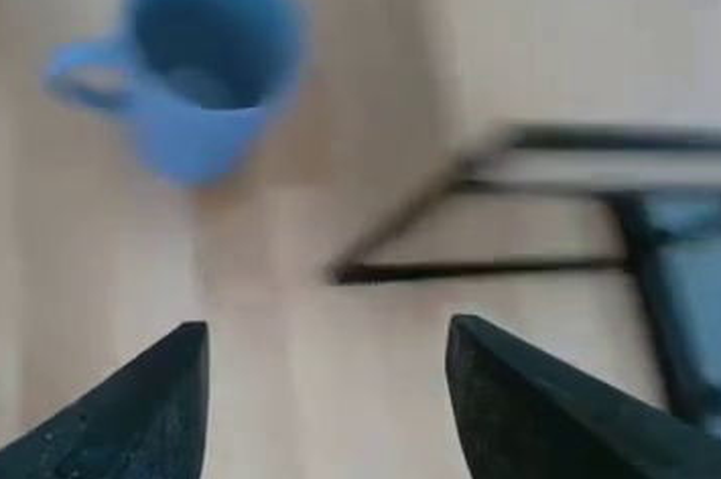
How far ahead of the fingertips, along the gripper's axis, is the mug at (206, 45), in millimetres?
Still 282 millimetres.
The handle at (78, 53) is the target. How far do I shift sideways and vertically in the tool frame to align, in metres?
Go 0.093 metres left and 0.033 metres up.
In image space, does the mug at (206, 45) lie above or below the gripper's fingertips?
The mug at (206, 45) appears above the gripper's fingertips in the picture.
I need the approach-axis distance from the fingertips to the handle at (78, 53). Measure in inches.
8.3 inches or so.
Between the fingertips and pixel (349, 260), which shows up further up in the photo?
Pixel (349, 260) is further up in the photo.
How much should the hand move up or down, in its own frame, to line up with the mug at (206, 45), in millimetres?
You'd move 31 millimetres up.
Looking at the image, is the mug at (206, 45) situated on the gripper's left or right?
That's left.
